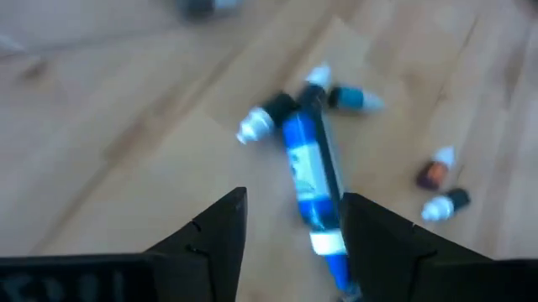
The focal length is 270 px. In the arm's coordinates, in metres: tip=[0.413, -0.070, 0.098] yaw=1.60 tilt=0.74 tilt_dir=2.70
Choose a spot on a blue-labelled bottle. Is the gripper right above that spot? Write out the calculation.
Blue-labelled bottle: pixel (310, 179)
Spot straight below the gripper: (238, 215)
Gap right in the picture: about 0.038 m
Gap up in the picture: about 0.022 m
Picture right, in the arm's axes = (cos(yaw), sin(yaw)) = (cos(1.60), sin(1.60)) = (-0.029, 1.000)
Picture up, in the arm's axes = (-sin(yaw), cos(yaw)) = (-1.000, -0.029)
Move = gap right * picture right + gap up * picture up = 0.038 * (-0.029, 1.000) + 0.022 * (-1.000, -0.029) = (-0.023, 0.037) m
Target = tip + move = (0.413, -0.070) + (-0.023, 0.037) = (0.390, -0.033) m
Distance to move = sqrt((-0.023)^2 + 0.037^2) = 0.044 m
Lined up (within 0.02 m)? 0.044 >= 0.02, so no
